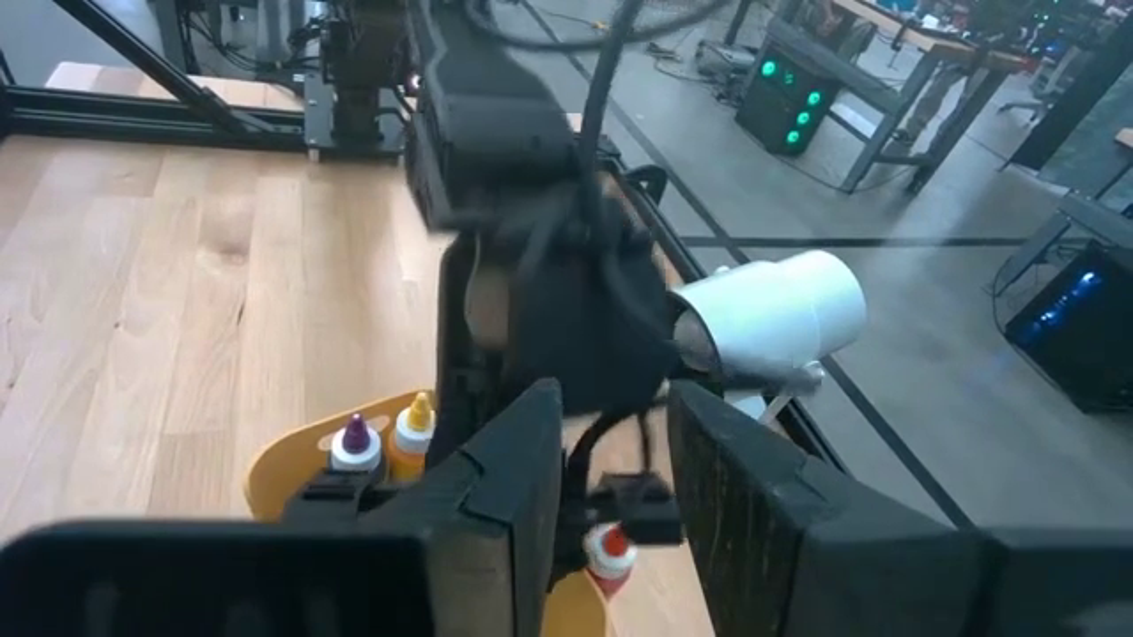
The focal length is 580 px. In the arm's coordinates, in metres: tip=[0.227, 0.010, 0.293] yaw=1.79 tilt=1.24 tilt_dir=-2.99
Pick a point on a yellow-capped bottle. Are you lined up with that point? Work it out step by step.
Yellow-capped bottle: at (411, 439)
Spot straight below the gripper: below the image
Gap right in the image ~ -0.061 m
Gap up in the image ~ 0.146 m
Image right, in the arm's axes = (cos(yaw), sin(yaw)) = (cos(1.79), sin(1.79)) = (-0.217, 0.976)
Image up, in the arm's axes = (-sin(yaw), cos(yaw)) = (-0.976, -0.217)
Move = gap right * image right + gap up * image up = -0.061 * (-0.217, 0.976) + 0.146 * (-0.976, -0.217) = (-0.129, -0.091) m
Target = tip + move = (0.227, 0.010) + (-0.129, -0.091) = (0.098, -0.081) m
Length of the move = sqrt((-0.129)**2 + (-0.091)**2) = 0.158 m
Lined up (within 0.02 m)? 0.158 >= 0.02, so no
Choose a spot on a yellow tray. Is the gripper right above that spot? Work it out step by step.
Yellow tray: at (289, 462)
Spot straight below the gripper: below the image
Gap right in the image ~ -0.130 m
Gap up in the image ~ 0.134 m
Image right, in the arm's axes = (cos(yaw), sin(yaw)) = (cos(1.79), sin(1.79)) = (-0.217, 0.976)
Image up, in the arm's axes = (-sin(yaw), cos(yaw)) = (-0.976, -0.217)
Move = gap right * image right + gap up * image up = -0.130 * (-0.217, 0.976) + 0.134 * (-0.976, -0.217) = (-0.103, -0.156) m
Target = tip + move = (0.227, 0.010) + (-0.103, -0.156) = (0.124, -0.146) m
Length of the move = sqrt((-0.103)**2 + (-0.156)**2) = 0.187 m
Lined up (within 0.02 m)? 0.187 >= 0.02, so no
